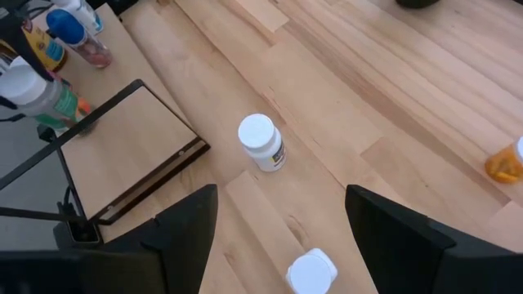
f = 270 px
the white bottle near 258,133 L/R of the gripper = left
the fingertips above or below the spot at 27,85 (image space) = below
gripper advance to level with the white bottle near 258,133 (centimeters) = 20.1
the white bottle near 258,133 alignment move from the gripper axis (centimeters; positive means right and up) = -1.2, -3.5
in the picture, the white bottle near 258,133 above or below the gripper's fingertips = above
